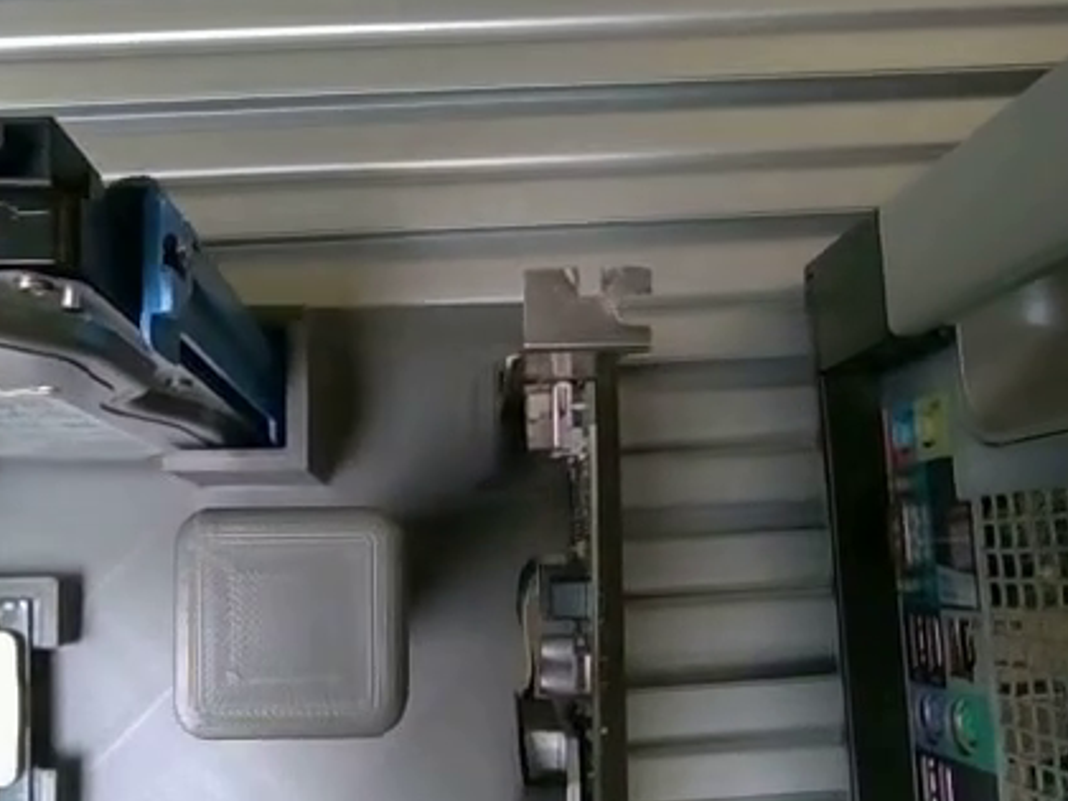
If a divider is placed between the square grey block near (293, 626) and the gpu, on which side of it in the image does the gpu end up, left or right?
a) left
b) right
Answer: b
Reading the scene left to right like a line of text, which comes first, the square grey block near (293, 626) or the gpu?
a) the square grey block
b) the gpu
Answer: a
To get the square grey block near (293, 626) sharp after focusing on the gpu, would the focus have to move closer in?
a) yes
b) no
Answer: a
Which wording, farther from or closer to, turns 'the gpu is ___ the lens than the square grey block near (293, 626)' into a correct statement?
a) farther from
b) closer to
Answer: a
